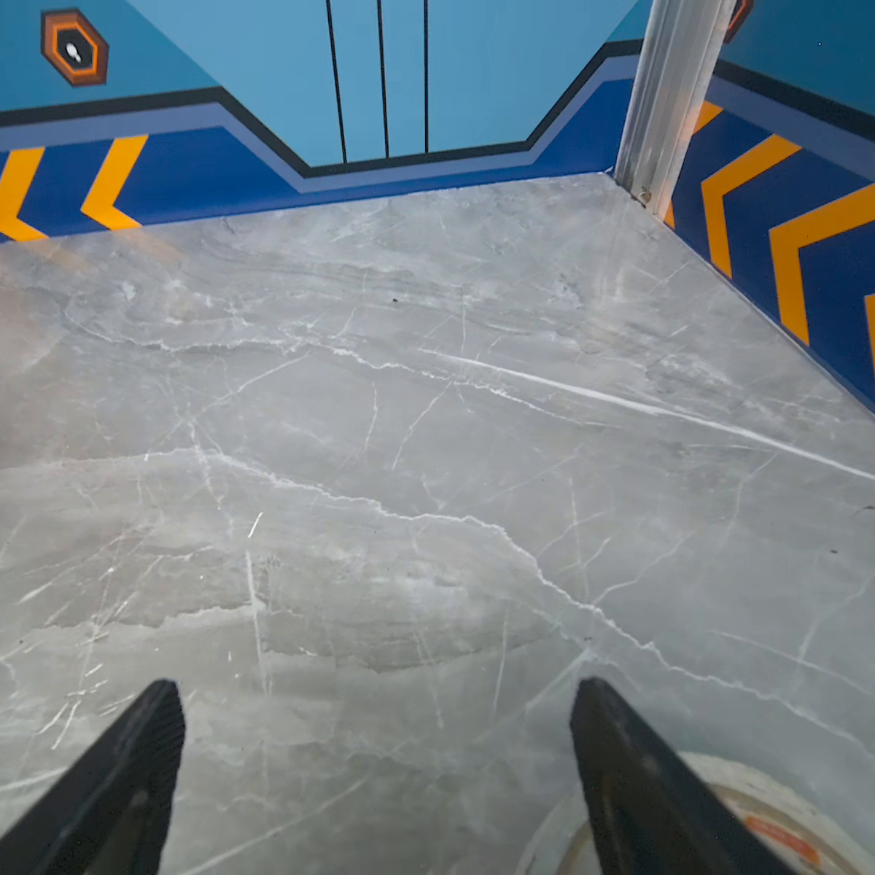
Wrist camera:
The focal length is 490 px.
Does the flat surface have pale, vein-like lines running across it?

Yes, it does.

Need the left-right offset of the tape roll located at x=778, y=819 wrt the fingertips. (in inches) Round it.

right by 4 inches

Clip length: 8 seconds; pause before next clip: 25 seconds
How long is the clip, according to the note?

The clip is 8 seconds long.

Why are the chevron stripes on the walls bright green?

They aren't green; they're yellow-orange.

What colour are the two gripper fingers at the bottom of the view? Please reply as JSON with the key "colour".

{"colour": "black"}

